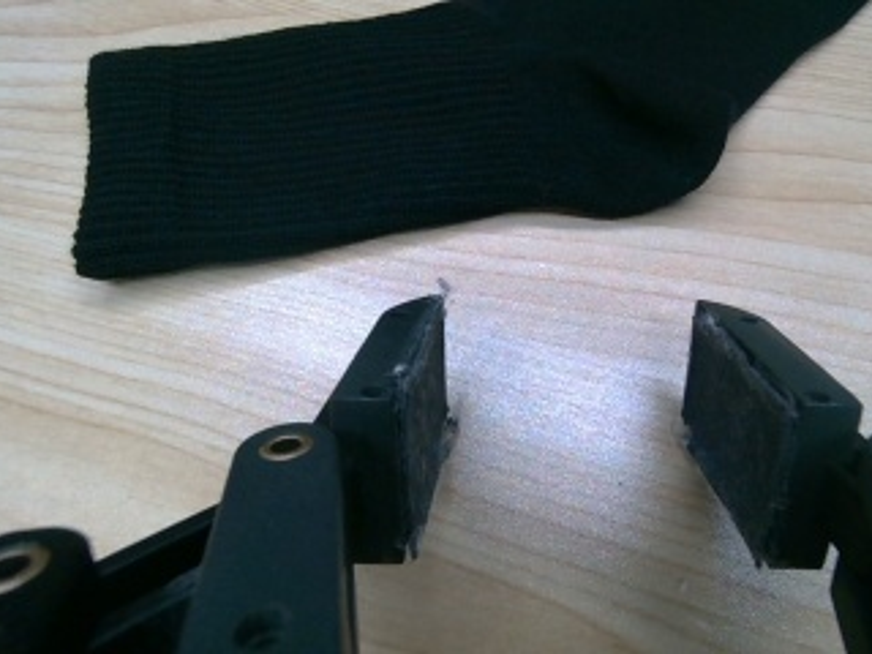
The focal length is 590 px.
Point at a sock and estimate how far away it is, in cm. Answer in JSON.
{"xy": [298, 140], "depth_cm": 13.4}
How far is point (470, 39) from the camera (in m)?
0.151
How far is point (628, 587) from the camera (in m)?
0.094
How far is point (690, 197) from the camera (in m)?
0.135
